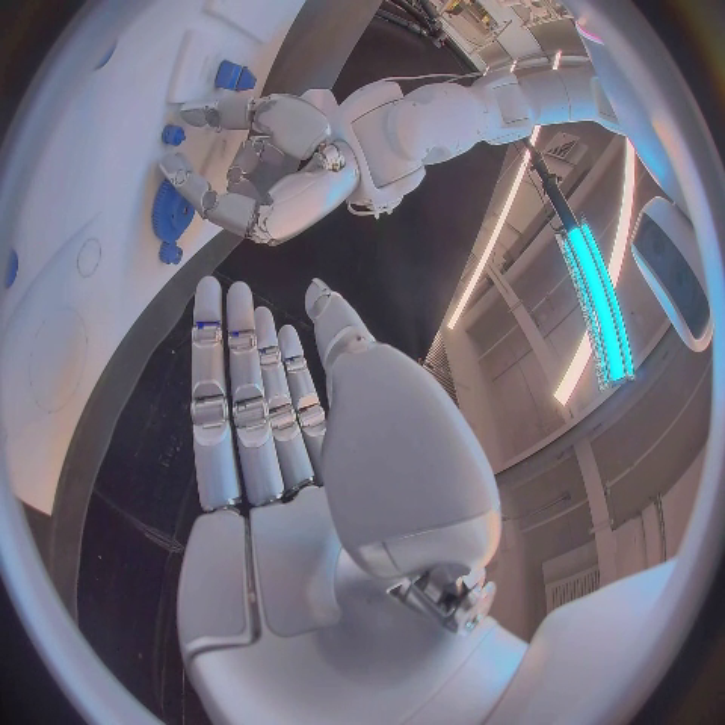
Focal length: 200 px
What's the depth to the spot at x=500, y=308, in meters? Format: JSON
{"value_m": 2.29}
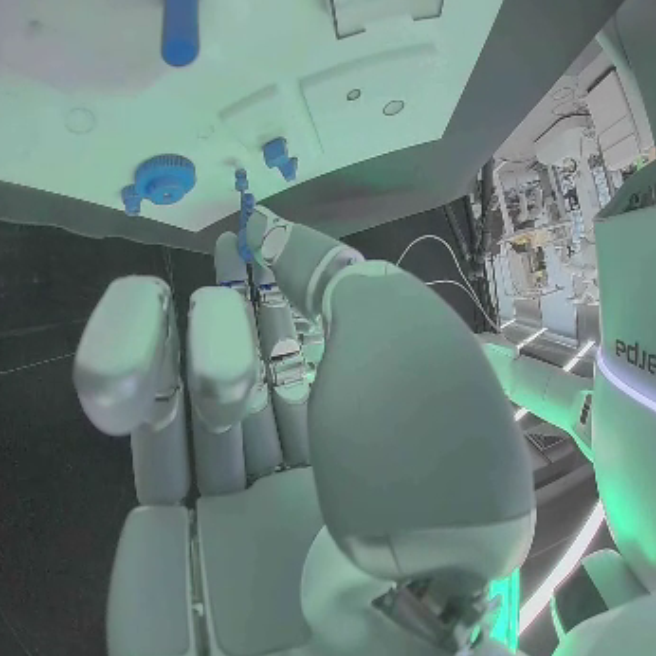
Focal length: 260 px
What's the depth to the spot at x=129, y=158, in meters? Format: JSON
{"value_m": 0.16}
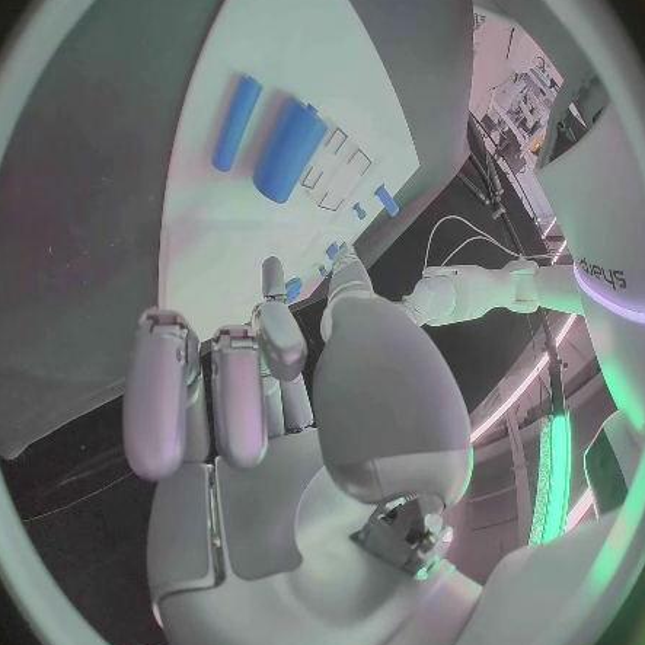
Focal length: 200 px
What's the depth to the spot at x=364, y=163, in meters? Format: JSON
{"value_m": 0.19}
